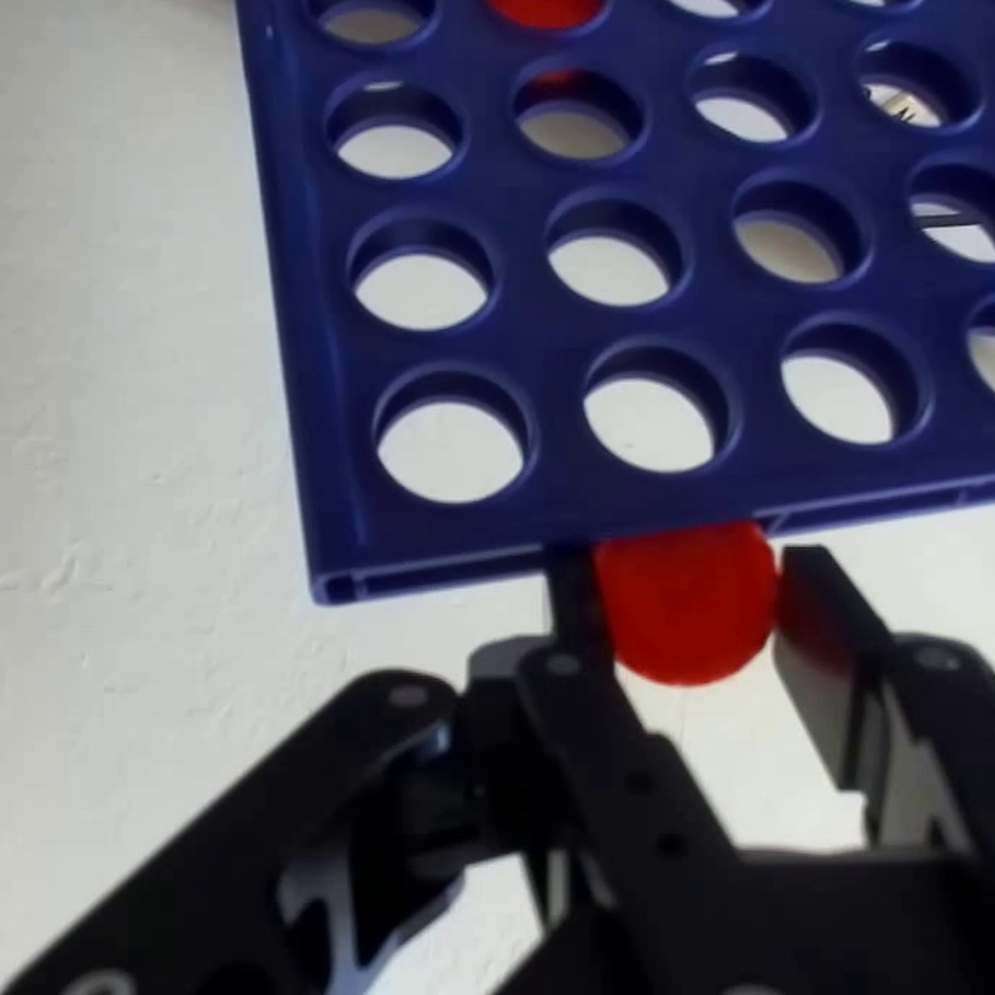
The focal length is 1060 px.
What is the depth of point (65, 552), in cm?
25.9
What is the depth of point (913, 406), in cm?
18.1
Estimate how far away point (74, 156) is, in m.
0.30
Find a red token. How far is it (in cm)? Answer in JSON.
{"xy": [686, 581], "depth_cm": 16.3}
